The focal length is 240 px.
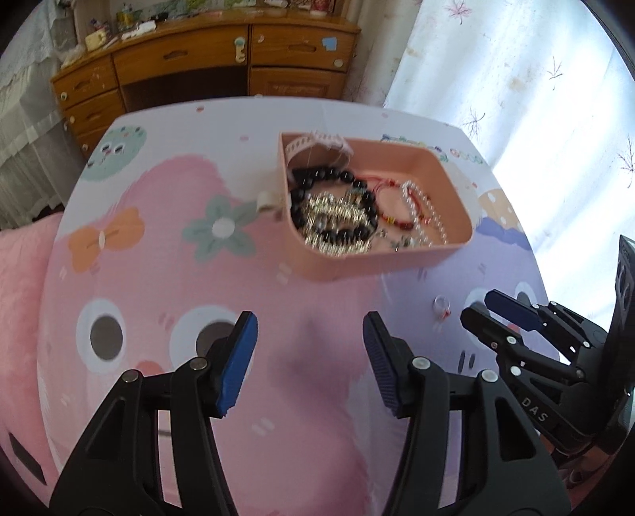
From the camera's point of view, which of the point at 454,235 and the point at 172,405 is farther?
the point at 454,235

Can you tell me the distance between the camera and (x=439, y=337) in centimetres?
19.3

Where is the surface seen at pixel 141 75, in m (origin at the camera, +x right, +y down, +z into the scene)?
(-0.592, -0.606, 0.525)

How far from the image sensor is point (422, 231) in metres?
0.23

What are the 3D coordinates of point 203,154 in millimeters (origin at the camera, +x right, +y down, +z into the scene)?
(-127, -112, 254)

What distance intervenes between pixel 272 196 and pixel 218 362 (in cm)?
14.9

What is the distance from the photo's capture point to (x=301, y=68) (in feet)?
2.18

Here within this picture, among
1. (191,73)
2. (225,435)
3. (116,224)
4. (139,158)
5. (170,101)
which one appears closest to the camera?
(225,435)

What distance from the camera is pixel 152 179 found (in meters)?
0.23

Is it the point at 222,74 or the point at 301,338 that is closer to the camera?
the point at 301,338

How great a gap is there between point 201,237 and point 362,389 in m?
0.19

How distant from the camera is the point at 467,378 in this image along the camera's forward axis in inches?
2.63

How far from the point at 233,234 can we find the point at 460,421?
0.923 feet

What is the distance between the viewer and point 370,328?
108mm

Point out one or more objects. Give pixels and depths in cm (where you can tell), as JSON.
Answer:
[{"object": "pink tray", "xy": [401, 262], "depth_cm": 19.6}, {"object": "pink cushion", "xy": [20, 270]}]

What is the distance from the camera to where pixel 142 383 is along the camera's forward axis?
61 mm

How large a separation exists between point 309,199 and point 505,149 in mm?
381

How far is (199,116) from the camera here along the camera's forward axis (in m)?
0.29
